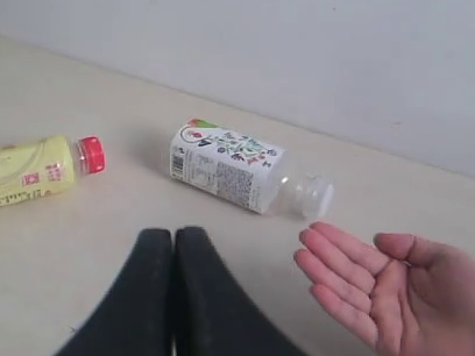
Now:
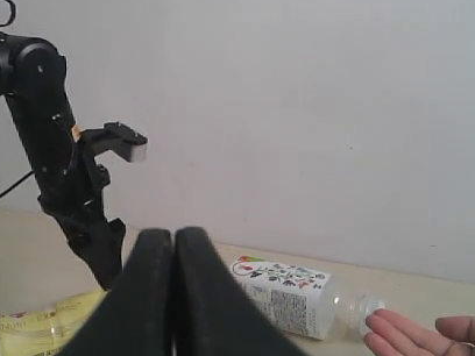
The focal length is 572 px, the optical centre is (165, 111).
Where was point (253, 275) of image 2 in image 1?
[201, 143]
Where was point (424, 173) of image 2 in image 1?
[406, 51]
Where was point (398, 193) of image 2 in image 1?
[372, 68]
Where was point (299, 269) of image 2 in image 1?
[251, 141]
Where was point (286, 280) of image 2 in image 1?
[236, 154]
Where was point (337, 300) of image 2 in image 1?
[285, 180]
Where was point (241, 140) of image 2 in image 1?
out of view
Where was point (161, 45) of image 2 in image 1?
out of view
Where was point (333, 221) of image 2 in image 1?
[296, 86]
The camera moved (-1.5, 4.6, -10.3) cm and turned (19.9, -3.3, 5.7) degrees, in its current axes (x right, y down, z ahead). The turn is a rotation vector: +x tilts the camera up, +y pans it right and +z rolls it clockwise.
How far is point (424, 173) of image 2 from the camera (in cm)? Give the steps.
Match in image 1: (406, 51)
Lens distortion: small
With the camera's turn undone = (406, 51) rotated by (-19.9, 3.3, -5.7) degrees = (453, 227)
Disparity in y = 227 - 173 = 54 px
Pixels from centre = 227 - 111 = 116 px
Depth = (focal length · move down - pixels from centre · move ahead) / disparity = (572 · 4.6 - 116 · (-10.3)) / 54 = (2631.2 - (-1194.8)) / 54 = 3826 / 54 = 70.9 cm
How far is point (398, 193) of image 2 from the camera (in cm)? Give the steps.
Match in image 1: (372, 68)
Lens distortion: small
With the camera's turn undone = (372, 68) rotated by (-19.9, 3.3, -5.7) degrees = (422, 248)
Disparity in y = 248 - 193 = 55 px
Pixels from centre = 248 - 111 = 137 px
Depth = (focal length · move down - pixels from centre · move ahead) / disparity = (572 · 4.6 - 137 · (-10.3)) / 55 = (2631.2 - (-1411.1)) / 55 = 4042.3 / 55 = 73.5 cm
